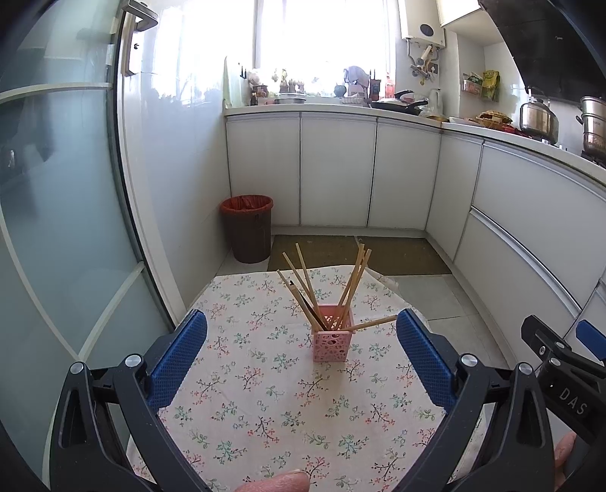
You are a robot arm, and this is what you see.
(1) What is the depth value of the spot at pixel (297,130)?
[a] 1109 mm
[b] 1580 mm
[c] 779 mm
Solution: [a]
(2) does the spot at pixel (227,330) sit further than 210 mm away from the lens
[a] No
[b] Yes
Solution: [b]
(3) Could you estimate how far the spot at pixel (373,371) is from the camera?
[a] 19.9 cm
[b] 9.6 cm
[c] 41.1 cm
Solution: [c]
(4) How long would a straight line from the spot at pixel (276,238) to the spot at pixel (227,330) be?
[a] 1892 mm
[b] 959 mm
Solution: [b]
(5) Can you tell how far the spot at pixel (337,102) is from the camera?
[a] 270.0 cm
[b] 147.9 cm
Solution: [b]
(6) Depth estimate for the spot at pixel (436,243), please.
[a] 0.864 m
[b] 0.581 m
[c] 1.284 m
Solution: [c]
